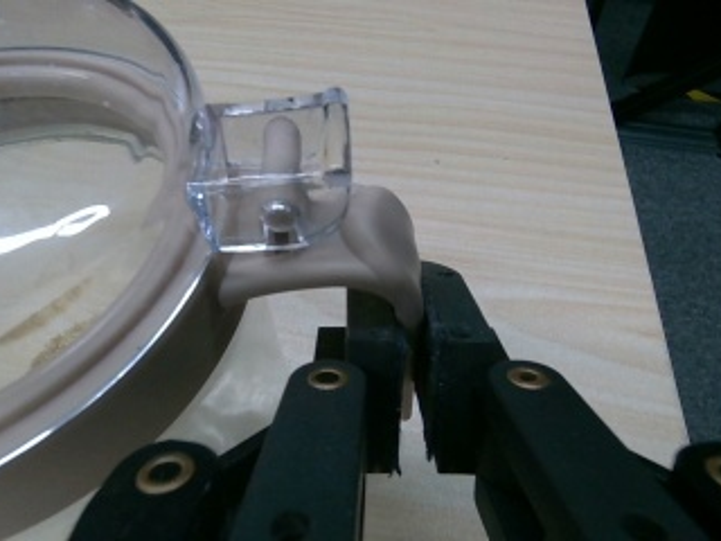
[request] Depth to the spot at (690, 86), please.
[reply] 0.851m.
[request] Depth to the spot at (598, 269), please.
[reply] 0.175m.
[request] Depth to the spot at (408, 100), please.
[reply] 0.232m.
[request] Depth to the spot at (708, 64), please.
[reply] 0.814m.
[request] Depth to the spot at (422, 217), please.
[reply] 0.189m.
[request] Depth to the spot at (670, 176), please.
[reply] 0.949m.
